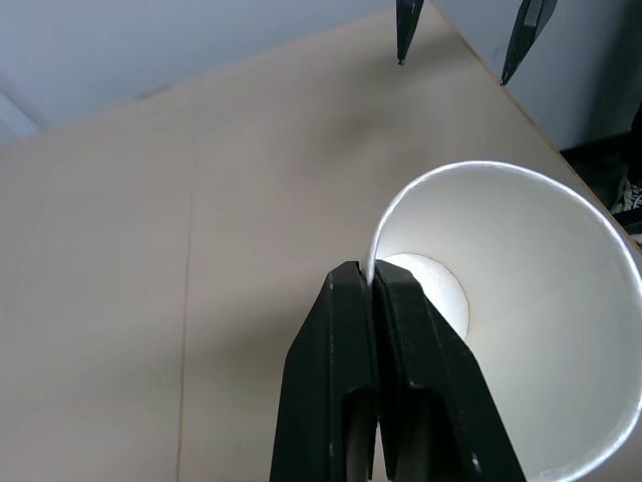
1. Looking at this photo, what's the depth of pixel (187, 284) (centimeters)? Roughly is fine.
40 cm
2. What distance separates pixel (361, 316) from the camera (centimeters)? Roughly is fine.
7 cm
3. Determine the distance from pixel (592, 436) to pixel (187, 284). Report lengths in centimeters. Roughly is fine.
37 cm
